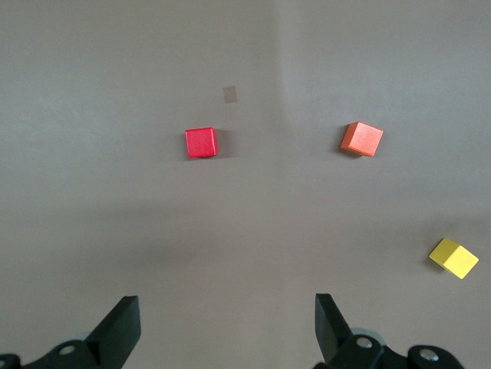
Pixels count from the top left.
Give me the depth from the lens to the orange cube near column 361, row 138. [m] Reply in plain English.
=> Measured from the camera, the orange cube near column 361, row 138 is 0.526 m away.
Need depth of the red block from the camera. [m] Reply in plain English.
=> Along the camera's viewing axis, the red block is 0.526 m out.
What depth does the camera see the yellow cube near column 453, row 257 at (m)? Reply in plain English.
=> The camera's distance to the yellow cube near column 453, row 257 comes out to 0.559 m.
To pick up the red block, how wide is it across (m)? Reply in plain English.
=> In reality, the red block is 0.056 m wide.
